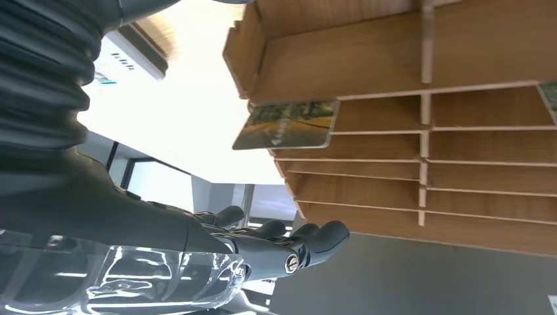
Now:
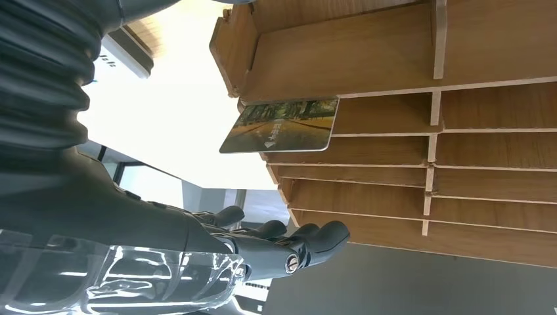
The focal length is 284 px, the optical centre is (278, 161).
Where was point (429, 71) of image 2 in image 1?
[418, 75]
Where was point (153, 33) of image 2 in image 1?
[168, 37]
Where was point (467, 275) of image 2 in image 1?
[466, 265]
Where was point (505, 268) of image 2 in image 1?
[503, 258]
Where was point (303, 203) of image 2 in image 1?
[308, 196]
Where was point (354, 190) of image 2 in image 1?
[355, 183]
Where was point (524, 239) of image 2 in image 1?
[514, 229]
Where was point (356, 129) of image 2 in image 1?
[355, 127]
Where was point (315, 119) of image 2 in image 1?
[317, 118]
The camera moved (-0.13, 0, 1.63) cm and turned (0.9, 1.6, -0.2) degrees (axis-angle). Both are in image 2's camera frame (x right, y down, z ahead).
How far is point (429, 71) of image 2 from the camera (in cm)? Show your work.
Same point in image 1: (418, 75)
Lens distortion: small
With the camera's turn undone = (418, 75) rotated by (-0.9, -1.6, 0.2) degrees = (408, 81)
Disparity in x = 408 − 429 = -21 px
Pixels from centre = 408 − 278 = 130 px
Depth = (focal length × move right − pixels from centre × move ahead) / disparity = (284 × (-0.13) − 130 × 1.63) / (-21) = (-36.92 − 211.9) / (-21) = -248.82 / (-21) = 11.8 cm
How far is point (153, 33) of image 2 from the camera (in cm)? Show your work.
Same point in image 1: (168, 37)
Lens distortion: small
With the camera's turn undone = (168, 37) rotated by (-0.9, -1.6, 0.2) degrees = (160, 41)
Disparity in y = 41 − 33 = 8 px, too small to triangulate
Depth ≈ 23.4 cm
